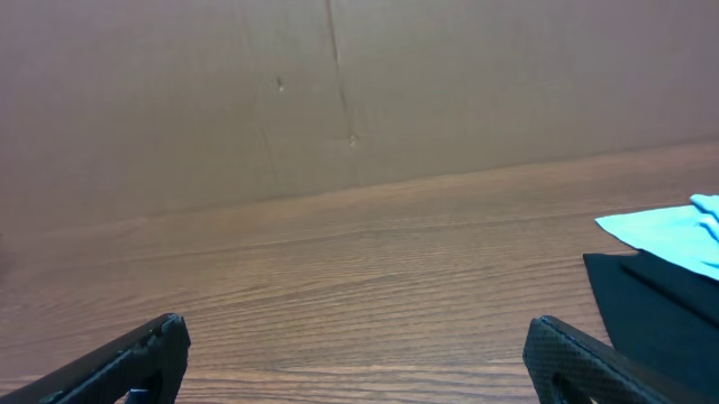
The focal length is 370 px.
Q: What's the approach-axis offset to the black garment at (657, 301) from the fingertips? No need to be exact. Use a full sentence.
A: In the gripper's forward direction, the gap from the tips to the black garment measures 168 millimeters.
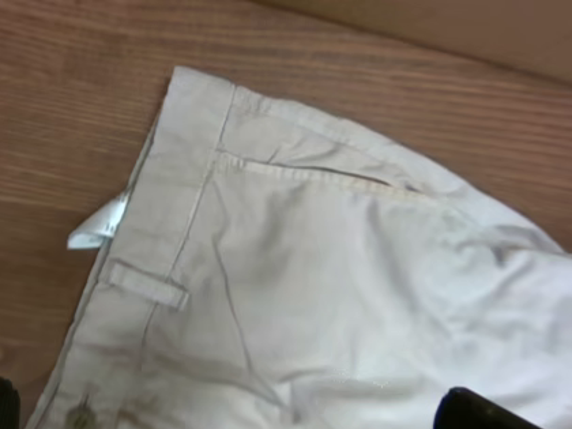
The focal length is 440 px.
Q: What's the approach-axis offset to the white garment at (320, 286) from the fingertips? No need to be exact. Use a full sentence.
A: In the gripper's forward direction, the gap from the tips to the white garment measures 184 millimeters.
